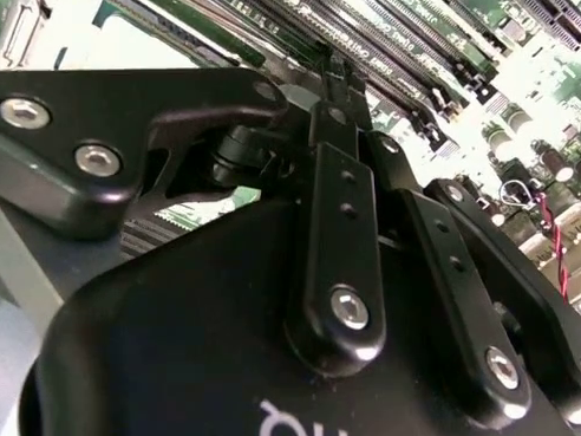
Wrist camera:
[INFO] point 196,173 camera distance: 115 mm
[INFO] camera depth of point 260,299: 73 mm
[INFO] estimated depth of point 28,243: 70 mm
